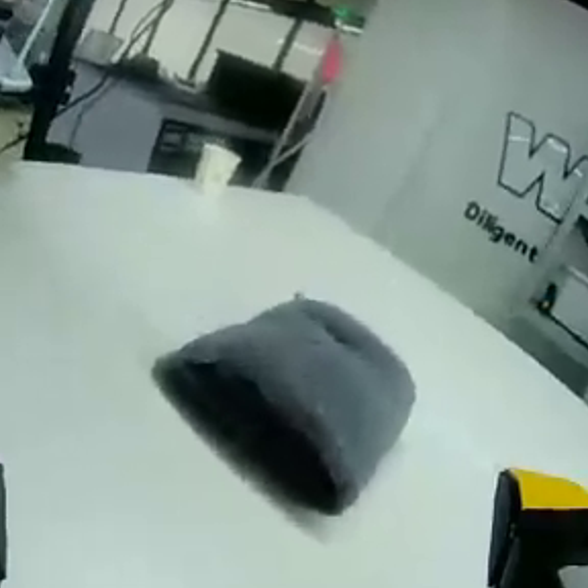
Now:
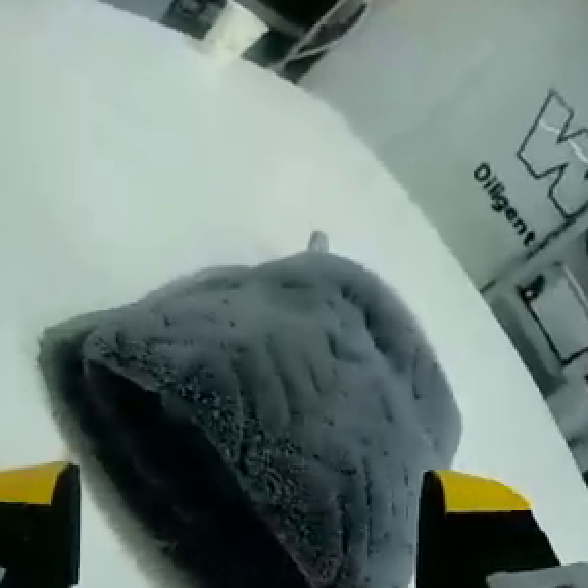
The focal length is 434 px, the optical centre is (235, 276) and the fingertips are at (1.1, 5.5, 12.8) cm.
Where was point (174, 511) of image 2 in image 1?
[240, 428]
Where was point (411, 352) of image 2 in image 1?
[360, 341]
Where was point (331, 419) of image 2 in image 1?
[314, 378]
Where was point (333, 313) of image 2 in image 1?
[305, 327]
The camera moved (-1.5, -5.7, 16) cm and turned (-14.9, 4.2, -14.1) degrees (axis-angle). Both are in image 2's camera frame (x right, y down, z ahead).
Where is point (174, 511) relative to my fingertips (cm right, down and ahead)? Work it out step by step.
Same point in image 1: (240, 428)
Lens distortion: noticeable, but triangulation still works here
Corrected for the turn = (240, 428) rotated by (14.9, -4.2, 14.1) degrees = (187, 304)
Disparity in y = 304 - 511 = -207 px
Pixels from centre = 304 - 276 = 28 px
Depth = (focal length × move down - pixels from centre × move ahead) / disparity = (434 × (-5.7) - 28 × 16) / (-207) = (-2473.8 - 448) / (-207) = -2921.8 / (-207) = 14.1 cm
Right of the camera ≈ -2.2 cm
Down from the camera ≈ 8.6 cm
From the fingertips = (right, down, depth) - fingertips = (-2.2, 8.6, 14.1) - (1.1, 5.5, 12.8) = (-3.3, 3.1, 1.3) cm
Between the fingers? no
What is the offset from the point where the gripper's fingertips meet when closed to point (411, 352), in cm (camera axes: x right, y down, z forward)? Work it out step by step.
Same point in image 1: (360, 341)
Lens distortion: noticeable, but triangulation still works here
Corrected for the turn = (360, 341) rotated by (14.9, -4.2, 14.1) degrees = (320, 252)
Disparity in y = 252 - 352 = -100 px
Pixels from centre = 252 - 276 = -24 px
Depth = (focal length × move down - pixels from centre × move ahead) / disparity = (434 × (-5.7) - (-24) × 16) / (-100) = (-2473.8 - (-384)) / (-100) = -2089.8 / (-100) = 20.9 cm
Right of the camera ≈ 9.1 cm
Down from the camera ≈ 3.9 cm
From the fingertips = (right, down, depth) - fingertips = (9.1, 3.9, 20.9) - (1.1, 5.5, 12.8) = (8.0, -1.6, 8.1) cm
Between the fingers? no
